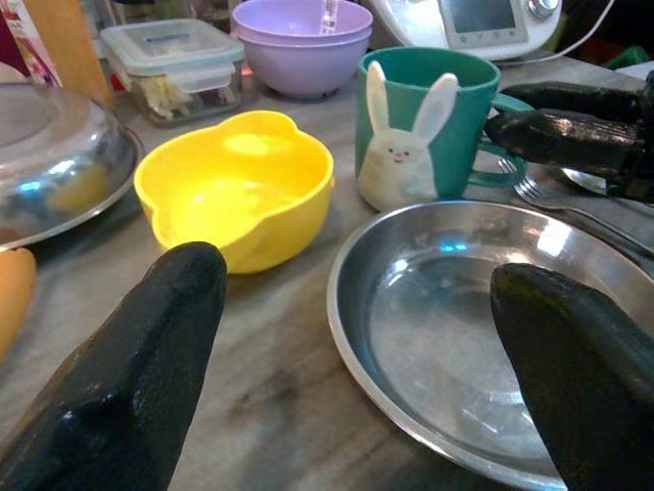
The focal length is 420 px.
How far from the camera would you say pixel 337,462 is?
It's about 158 mm away.
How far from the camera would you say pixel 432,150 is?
It's about 227 mm away.
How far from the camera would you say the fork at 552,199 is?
It's about 294 mm away.
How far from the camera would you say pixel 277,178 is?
It's about 268 mm away.
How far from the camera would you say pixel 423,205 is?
It's about 235 mm away.
